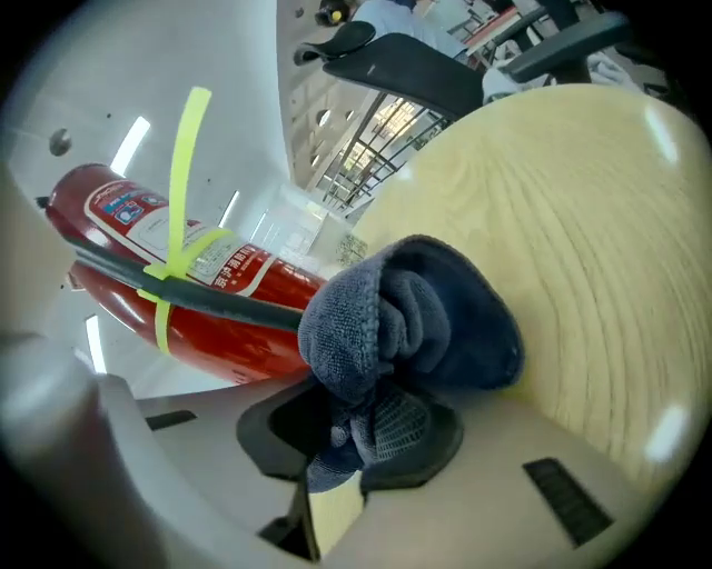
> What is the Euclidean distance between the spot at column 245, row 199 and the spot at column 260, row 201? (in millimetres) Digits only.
495
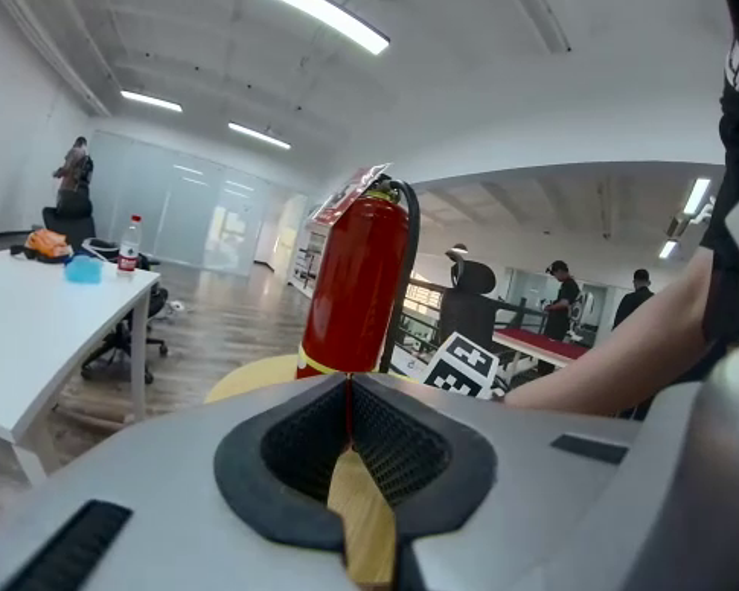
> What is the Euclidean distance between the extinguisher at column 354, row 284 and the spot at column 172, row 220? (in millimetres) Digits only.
5449
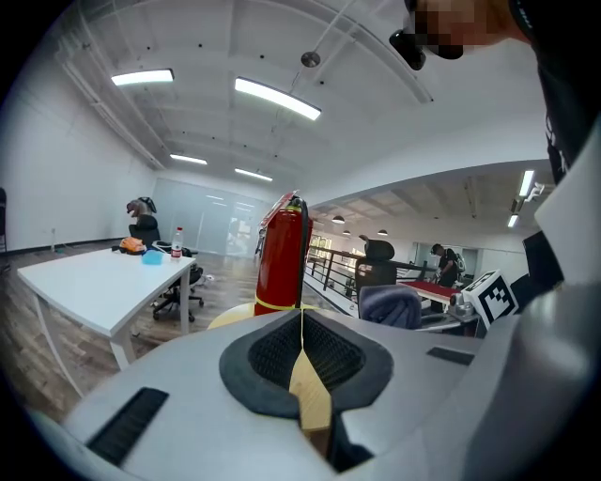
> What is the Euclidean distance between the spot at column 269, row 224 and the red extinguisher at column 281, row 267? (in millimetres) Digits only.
122
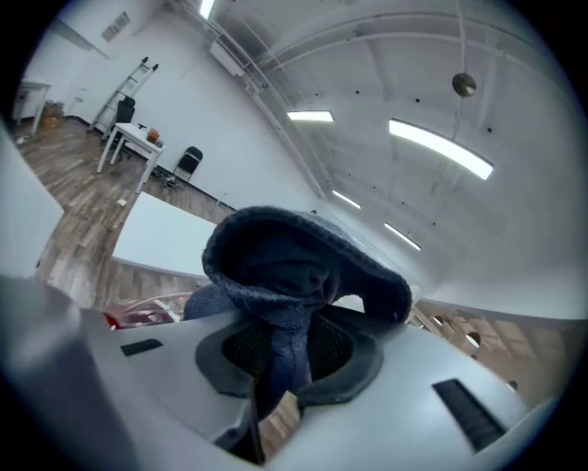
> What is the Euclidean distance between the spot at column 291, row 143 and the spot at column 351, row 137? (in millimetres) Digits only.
1707
